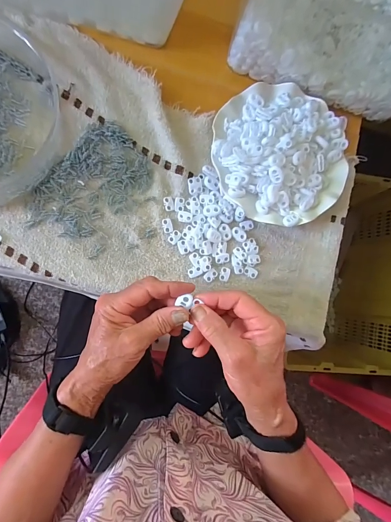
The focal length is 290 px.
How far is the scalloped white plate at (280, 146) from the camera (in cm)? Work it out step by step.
Endpoints: (283, 83), (283, 226)
True size ≈ 18.5 cm
Size in the image = 226 - 83 = 143 px
Depth = focal length * true size / size in the image = 290 * 18.5 / 143 = 37.5 cm
